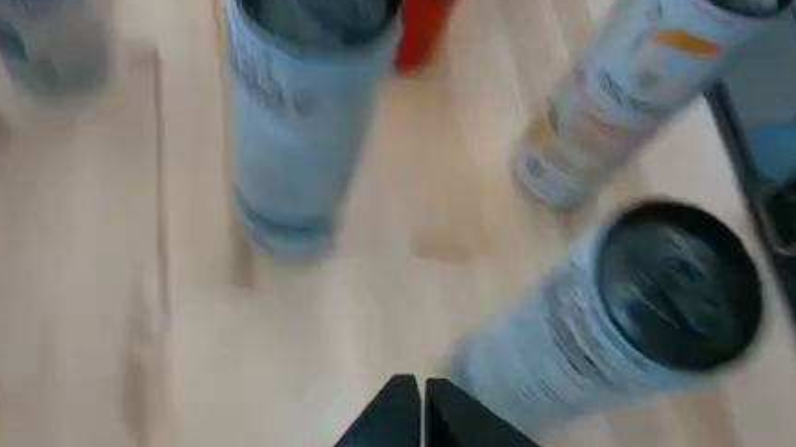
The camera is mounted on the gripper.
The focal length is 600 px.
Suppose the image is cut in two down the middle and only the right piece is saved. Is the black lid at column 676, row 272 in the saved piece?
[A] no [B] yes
B
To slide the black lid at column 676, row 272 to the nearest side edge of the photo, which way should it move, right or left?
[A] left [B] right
B
